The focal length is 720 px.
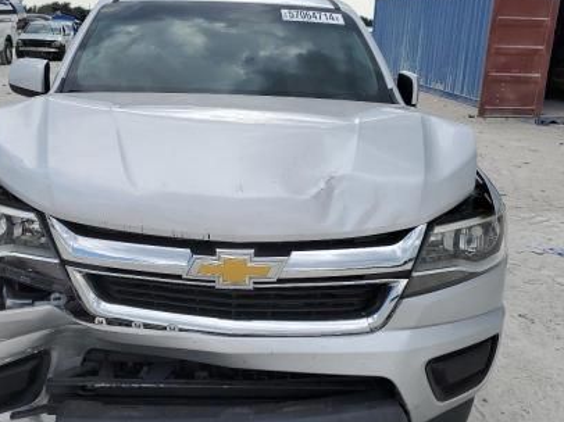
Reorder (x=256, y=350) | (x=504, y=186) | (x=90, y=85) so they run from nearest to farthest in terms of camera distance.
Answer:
1. (x=256, y=350)
2. (x=90, y=85)
3. (x=504, y=186)

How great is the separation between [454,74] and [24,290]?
15.7m

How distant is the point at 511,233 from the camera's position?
6.47m

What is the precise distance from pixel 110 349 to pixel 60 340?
0.49 ft

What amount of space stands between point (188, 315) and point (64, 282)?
0.38 meters

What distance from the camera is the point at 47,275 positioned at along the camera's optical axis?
208 centimetres

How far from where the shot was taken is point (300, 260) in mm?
2082

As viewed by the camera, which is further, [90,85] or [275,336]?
[90,85]

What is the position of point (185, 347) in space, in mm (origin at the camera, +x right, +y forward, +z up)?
(-275, 2036, -390)

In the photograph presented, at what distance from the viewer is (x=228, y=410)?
205 cm

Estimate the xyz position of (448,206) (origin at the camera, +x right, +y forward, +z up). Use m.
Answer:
(0.51, 2.29, 0.01)

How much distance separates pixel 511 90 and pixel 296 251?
1358 centimetres

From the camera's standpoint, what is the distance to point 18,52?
2463 centimetres

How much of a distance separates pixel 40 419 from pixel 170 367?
0.42 m

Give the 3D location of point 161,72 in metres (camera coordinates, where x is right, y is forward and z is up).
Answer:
(-0.58, 3.48, 0.66)

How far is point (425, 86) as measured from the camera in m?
19.0

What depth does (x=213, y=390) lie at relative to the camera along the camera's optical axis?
2087 mm

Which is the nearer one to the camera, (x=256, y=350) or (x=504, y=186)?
(x=256, y=350)

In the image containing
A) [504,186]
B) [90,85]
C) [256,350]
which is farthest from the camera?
[504,186]

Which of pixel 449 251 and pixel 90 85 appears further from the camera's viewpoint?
pixel 90 85

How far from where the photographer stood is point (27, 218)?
2.14 metres

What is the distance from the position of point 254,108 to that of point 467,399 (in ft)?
4.48

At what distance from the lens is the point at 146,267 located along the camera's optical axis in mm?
2046
